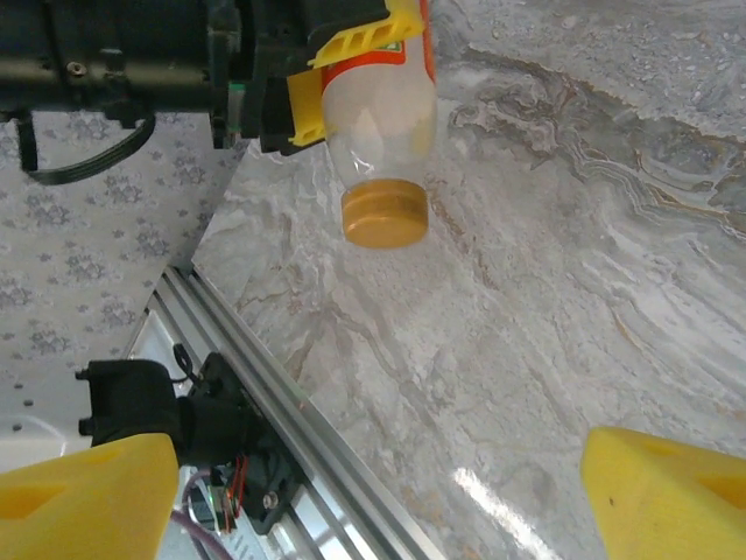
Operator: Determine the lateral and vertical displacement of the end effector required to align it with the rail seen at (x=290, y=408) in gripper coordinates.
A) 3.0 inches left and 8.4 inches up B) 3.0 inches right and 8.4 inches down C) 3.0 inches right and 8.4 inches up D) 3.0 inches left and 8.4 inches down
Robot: D) 3.0 inches left and 8.4 inches down
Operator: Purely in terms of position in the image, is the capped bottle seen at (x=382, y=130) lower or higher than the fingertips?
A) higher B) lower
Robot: A) higher
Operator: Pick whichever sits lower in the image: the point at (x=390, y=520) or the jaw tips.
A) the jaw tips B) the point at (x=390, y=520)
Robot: B) the point at (x=390, y=520)
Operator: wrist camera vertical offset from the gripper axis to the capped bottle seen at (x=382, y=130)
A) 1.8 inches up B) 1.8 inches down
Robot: A) 1.8 inches up
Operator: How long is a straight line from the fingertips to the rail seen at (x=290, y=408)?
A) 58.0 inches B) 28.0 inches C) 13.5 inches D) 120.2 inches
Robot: C) 13.5 inches
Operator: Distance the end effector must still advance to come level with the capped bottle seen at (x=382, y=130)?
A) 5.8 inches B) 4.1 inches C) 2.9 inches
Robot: A) 5.8 inches
